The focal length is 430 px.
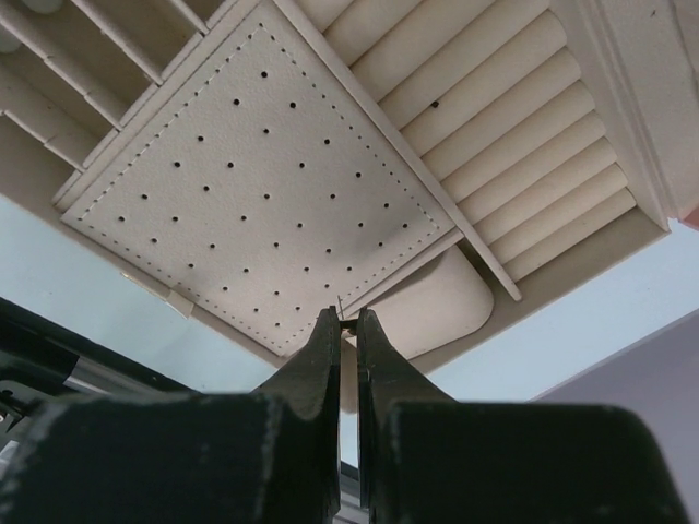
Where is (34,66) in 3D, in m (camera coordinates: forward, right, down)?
(0.139, -0.105, -0.065)

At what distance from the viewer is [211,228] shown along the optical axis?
5.97 inches

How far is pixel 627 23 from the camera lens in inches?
4.78

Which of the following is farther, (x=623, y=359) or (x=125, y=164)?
(x=623, y=359)

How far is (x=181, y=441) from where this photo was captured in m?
0.03

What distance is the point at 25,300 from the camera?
0.26 meters

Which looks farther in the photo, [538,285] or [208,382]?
[208,382]

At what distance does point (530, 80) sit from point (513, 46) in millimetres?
13

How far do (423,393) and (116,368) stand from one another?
1.030 ft

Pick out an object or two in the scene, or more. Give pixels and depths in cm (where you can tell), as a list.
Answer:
- thin pin (341, 309)
- rounded cream pocket (437, 311): 18.6 cm

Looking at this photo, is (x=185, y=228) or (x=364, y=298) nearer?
(x=185, y=228)

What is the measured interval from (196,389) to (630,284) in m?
0.33

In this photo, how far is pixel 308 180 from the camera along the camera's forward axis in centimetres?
14.7

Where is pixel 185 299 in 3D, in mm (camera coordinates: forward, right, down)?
(164, -65, 13)

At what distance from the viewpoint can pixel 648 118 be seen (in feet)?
0.46

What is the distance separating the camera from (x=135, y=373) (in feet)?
1.06

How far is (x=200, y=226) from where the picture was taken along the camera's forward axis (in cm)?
15.0

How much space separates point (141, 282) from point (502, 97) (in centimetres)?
14.4
